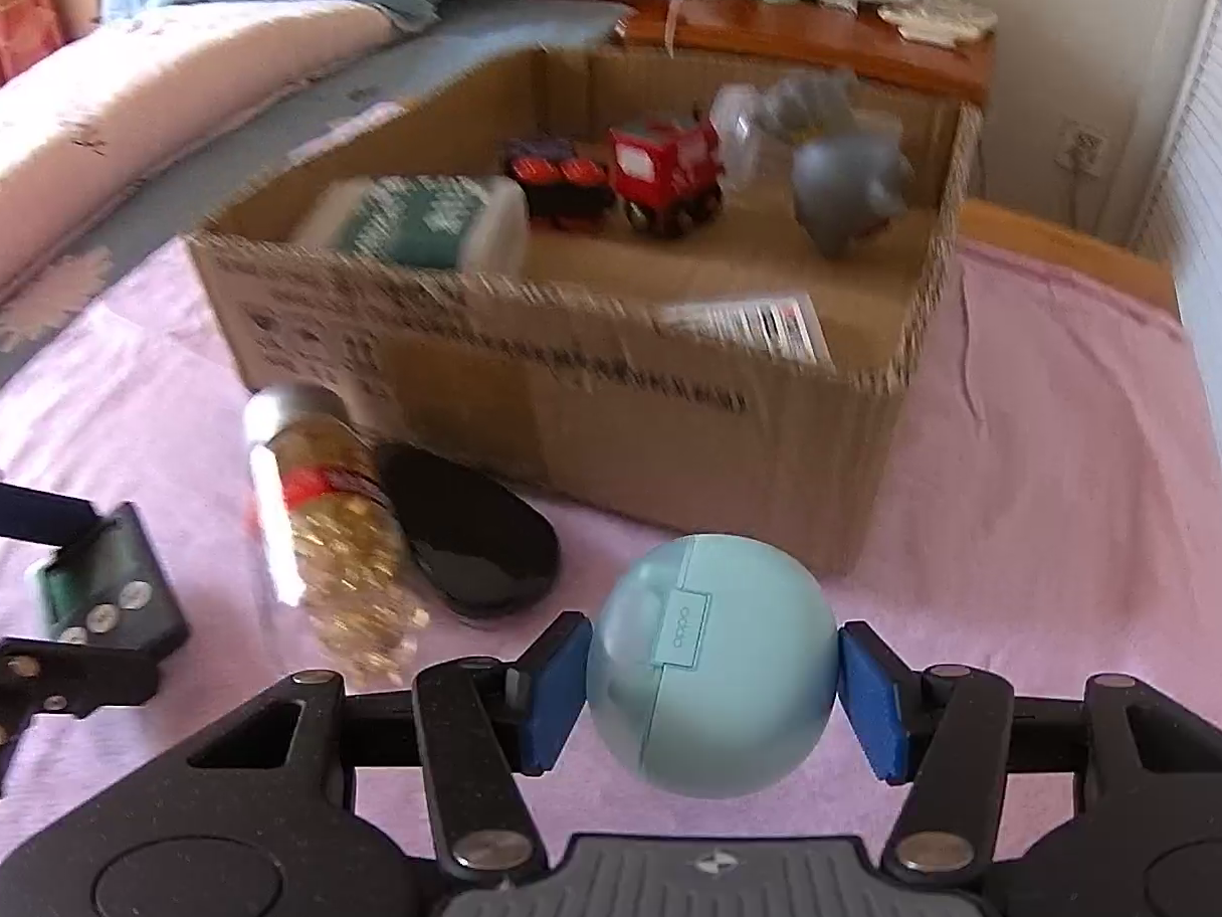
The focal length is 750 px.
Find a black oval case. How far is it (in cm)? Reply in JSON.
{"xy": [471, 540], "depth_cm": 21.2}
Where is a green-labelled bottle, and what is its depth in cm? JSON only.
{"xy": [419, 223], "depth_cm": 24.5}
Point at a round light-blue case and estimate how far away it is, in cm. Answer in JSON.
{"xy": [709, 667], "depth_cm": 11.9}
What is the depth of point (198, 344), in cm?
28.6
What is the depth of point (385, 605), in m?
0.177
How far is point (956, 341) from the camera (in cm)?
30.5
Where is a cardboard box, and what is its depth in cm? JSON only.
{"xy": [640, 393], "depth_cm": 18.6}
